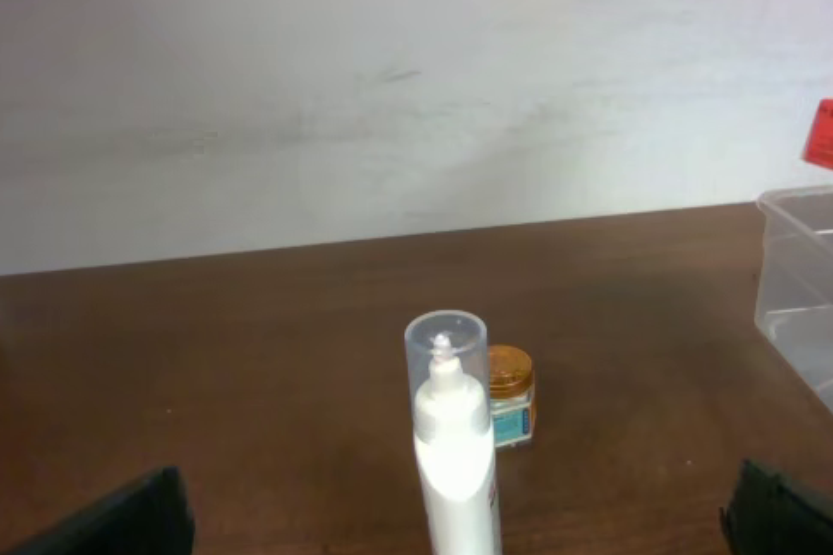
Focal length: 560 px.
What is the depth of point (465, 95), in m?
0.564
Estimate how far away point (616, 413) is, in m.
0.353
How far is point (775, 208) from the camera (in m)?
0.367
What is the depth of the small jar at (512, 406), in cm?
33.9
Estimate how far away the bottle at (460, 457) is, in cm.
20.4
